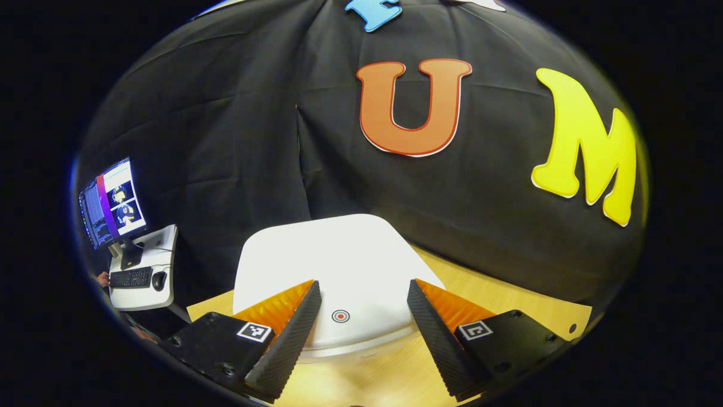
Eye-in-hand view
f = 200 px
What's farther from the viewpoint: the spot at (261, 101) or the spot at (486, 192)?
1) the spot at (486, 192)
2) the spot at (261, 101)
2)

What's farther from the viewpoint: the spot at (293, 232) or the spot at (476, 265)?
1) the spot at (476, 265)
2) the spot at (293, 232)
1)

What's farther from the viewpoint: the spot at (224, 185) or the spot at (293, 268)?
1) the spot at (224, 185)
2) the spot at (293, 268)
1)

Would you say the spot at (342, 278) sits under 0.07 m away from the camera?
1) Yes
2) No
2)

Q: distance between the spot at (224, 185) and the spot at (476, 265)?
1) 0.90 m
2) 0.49 m
3) 0.27 m
4) 0.15 m
1)

Kindly provide the distance between the spot at (261, 101) and the spot at (342, 278).
1) 1.21 m
2) 3.54 m
3) 0.71 m
4) 2.07 m
3)

